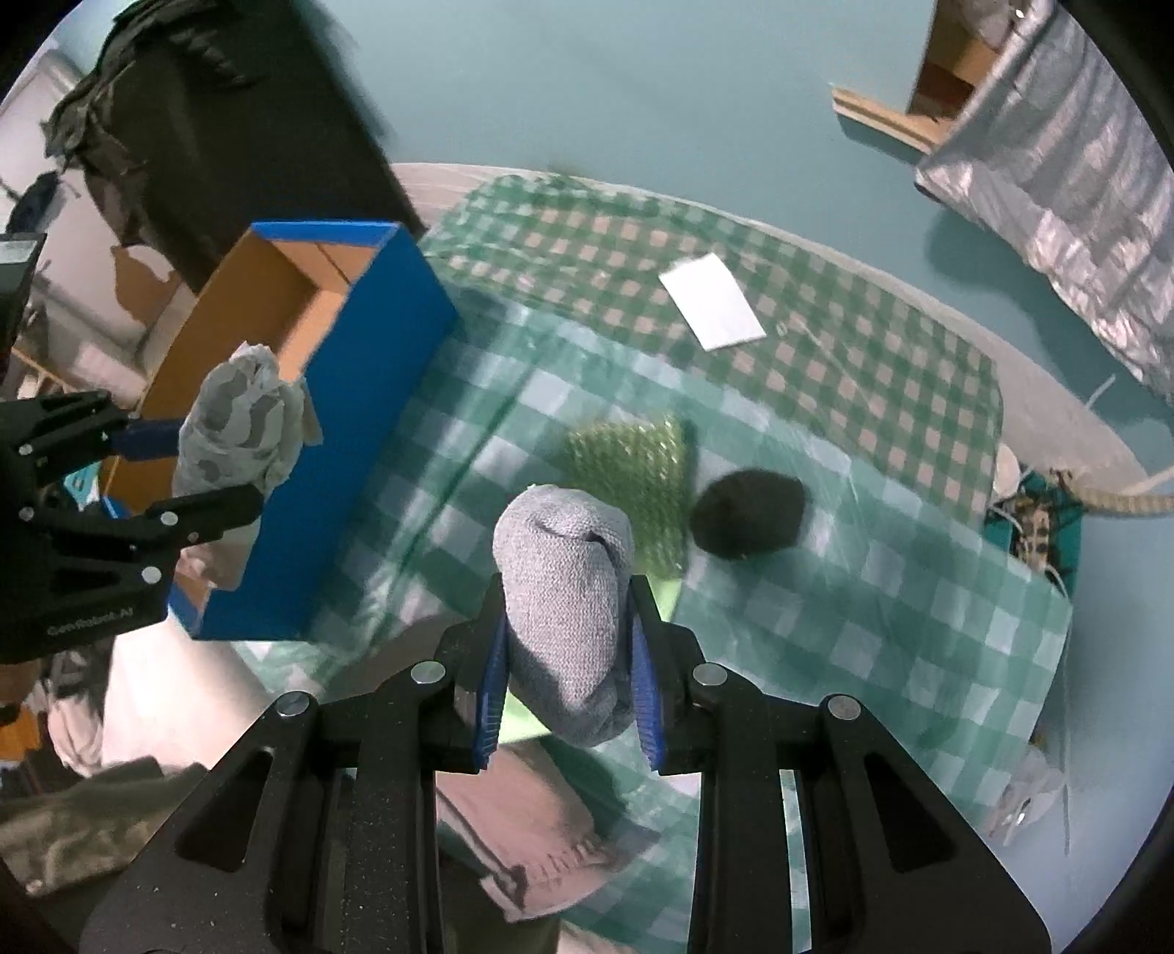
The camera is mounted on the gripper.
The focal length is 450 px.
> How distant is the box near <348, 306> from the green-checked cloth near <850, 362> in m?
~0.726 meters
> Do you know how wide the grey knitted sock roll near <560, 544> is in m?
~0.027 meters
